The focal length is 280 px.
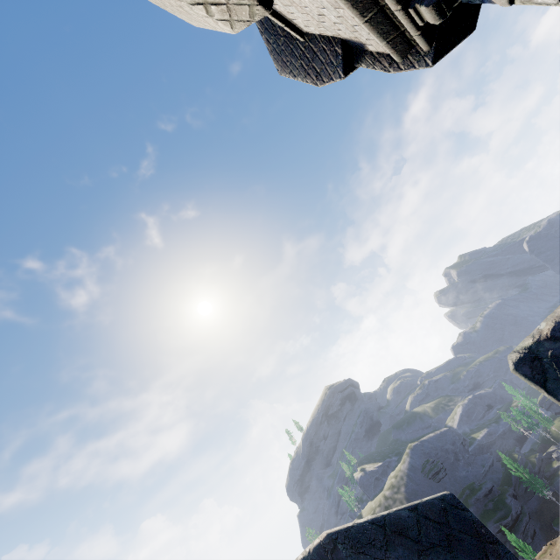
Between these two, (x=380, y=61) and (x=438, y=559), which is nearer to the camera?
(x=438, y=559)

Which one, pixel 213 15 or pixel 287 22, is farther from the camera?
pixel 287 22

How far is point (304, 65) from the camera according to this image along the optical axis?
194 inches

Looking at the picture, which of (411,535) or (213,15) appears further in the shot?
(213,15)

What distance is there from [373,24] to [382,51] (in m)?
0.91

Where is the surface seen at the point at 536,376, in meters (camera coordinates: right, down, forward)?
(0.89, 0.33, 0.97)

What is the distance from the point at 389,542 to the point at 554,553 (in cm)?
5818

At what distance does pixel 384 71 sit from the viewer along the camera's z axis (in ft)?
13.7

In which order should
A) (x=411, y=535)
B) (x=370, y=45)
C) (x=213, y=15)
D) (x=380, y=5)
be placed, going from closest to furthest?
(x=411, y=535)
(x=380, y=5)
(x=213, y=15)
(x=370, y=45)

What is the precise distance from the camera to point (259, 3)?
10.4 feet

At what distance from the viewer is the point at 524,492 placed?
257 ft

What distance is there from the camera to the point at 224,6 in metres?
3.23

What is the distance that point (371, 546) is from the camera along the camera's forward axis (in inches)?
73.1

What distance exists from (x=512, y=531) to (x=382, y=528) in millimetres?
107372

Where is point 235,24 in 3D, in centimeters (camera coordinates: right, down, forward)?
(-56, -323, 353)

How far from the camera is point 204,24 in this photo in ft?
12.7

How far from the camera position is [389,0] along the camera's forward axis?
276cm

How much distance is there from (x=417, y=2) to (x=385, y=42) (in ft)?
2.28

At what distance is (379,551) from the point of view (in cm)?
185

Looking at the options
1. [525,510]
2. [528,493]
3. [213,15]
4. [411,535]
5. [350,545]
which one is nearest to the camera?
[350,545]

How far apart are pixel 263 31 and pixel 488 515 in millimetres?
108612

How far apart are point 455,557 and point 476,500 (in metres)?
108

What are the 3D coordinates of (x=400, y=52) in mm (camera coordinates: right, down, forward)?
(1584, -3002, 3688)
